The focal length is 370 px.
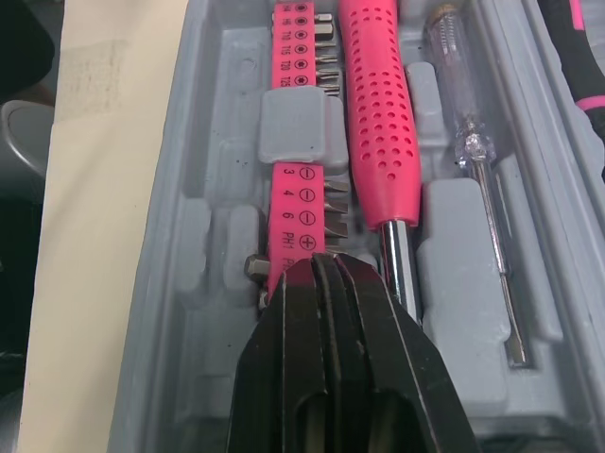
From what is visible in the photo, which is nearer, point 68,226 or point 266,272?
point 266,272

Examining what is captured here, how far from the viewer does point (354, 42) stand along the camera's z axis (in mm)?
136

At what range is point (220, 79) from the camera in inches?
5.81

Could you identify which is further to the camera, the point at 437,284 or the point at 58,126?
the point at 58,126

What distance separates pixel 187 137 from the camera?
12.2cm

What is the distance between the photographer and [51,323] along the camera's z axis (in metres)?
0.130

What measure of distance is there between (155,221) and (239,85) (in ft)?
0.230

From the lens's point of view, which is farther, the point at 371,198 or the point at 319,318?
the point at 371,198

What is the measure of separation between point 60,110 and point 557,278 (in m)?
0.204

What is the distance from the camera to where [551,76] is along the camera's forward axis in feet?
0.390

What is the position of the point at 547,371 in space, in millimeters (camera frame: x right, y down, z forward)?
(63, 36, 94)

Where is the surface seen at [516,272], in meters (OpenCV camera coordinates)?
(0.059, 0.012, 0.102)

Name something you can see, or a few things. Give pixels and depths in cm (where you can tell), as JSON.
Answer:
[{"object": "pink bit strip", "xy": [301, 202], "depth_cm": 11.2}, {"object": "clear tester screwdriver", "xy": [473, 160]}]

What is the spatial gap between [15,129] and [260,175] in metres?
0.279

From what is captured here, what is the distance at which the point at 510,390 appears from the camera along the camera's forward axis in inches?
3.71

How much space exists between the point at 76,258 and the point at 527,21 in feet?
0.612

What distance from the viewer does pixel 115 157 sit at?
0.158 m

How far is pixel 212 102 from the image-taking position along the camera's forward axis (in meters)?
0.141
